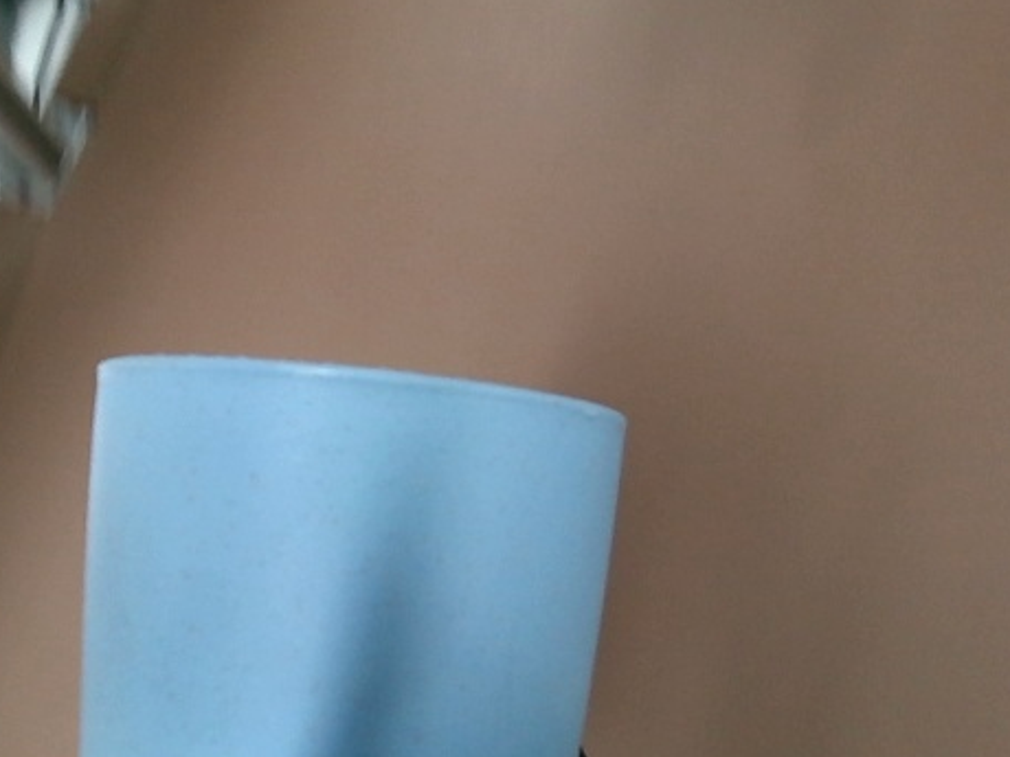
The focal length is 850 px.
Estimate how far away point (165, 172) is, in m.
0.579
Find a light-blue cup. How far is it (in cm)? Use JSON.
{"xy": [348, 562], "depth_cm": 9.1}
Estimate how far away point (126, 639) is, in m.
0.101
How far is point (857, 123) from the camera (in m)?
0.511
